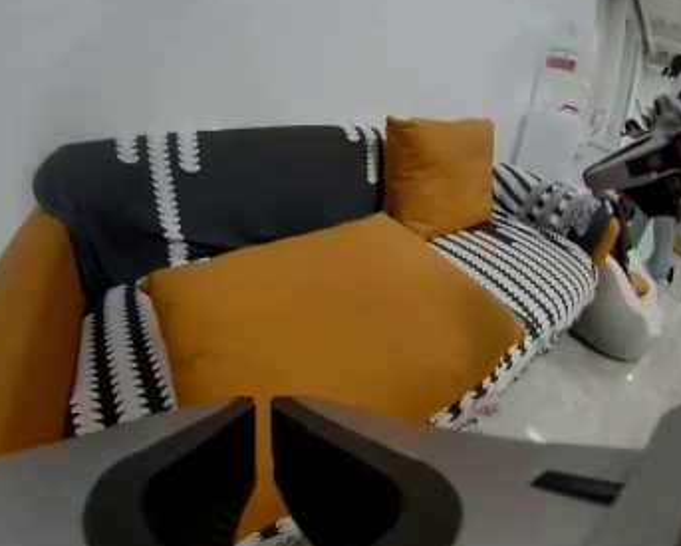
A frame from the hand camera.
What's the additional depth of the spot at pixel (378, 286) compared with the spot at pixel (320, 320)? 2.8 inches.
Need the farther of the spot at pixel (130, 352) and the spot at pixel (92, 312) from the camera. The spot at pixel (92, 312).
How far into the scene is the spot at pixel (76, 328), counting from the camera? 14.7 inches.
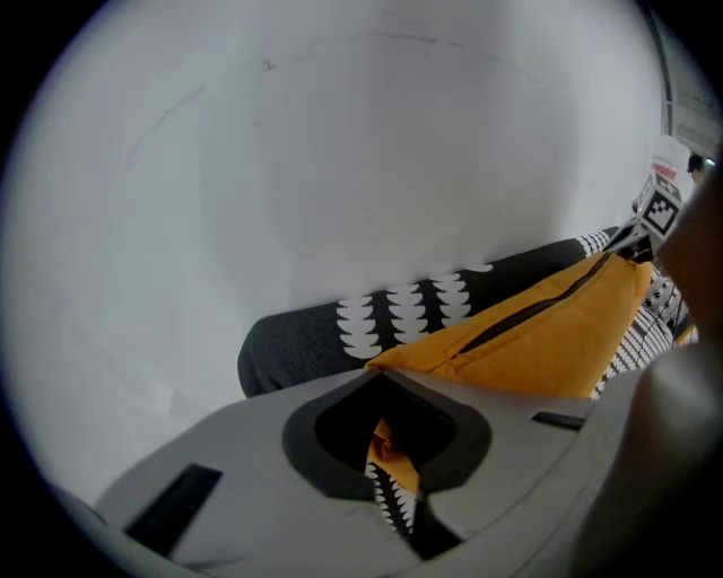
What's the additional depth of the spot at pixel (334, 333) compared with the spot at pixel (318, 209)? 2.0 inches.
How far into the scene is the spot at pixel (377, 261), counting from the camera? 8.1 inches.
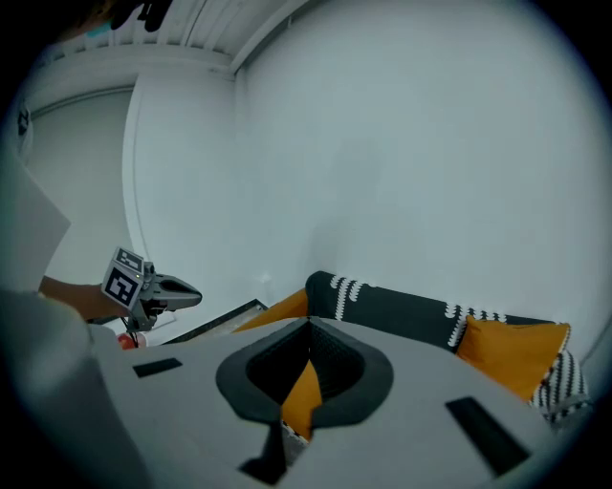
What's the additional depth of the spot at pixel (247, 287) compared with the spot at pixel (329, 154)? 27.3 inches.
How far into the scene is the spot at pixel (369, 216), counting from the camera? 24.9 inches.
